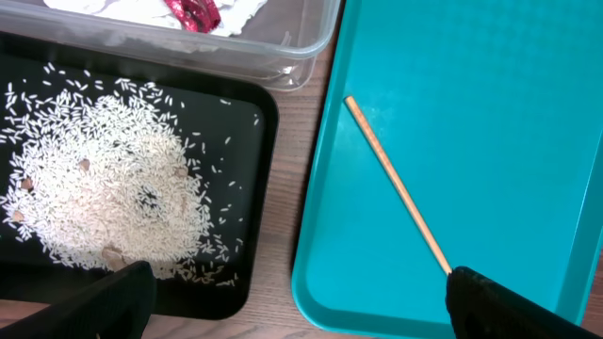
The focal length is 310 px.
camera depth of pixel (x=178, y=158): 26.2 centimetres
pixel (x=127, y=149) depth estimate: 25.6 centimetres
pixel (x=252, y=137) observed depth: 27.0 centimetres
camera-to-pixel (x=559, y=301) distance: 32.2 centimetres
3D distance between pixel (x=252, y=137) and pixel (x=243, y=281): 12.8 centimetres
